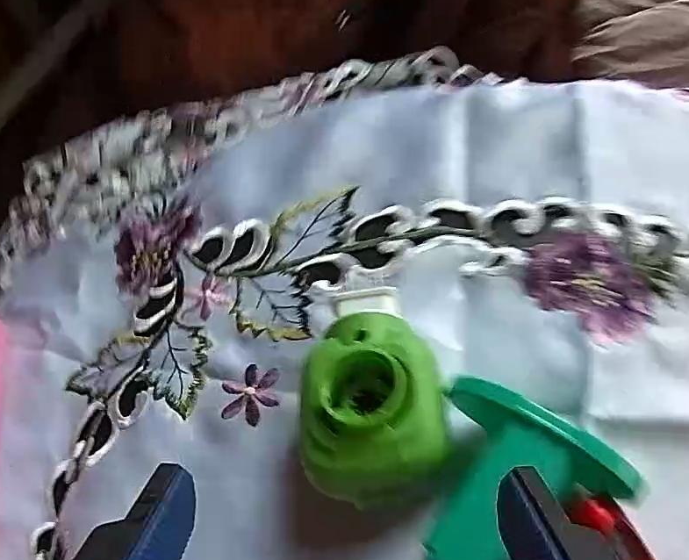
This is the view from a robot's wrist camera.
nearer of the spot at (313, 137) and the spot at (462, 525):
The spot at (462, 525)
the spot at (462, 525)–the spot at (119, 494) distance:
148 millimetres
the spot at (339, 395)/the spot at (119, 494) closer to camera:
The spot at (339, 395)
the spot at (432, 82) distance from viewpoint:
342 millimetres
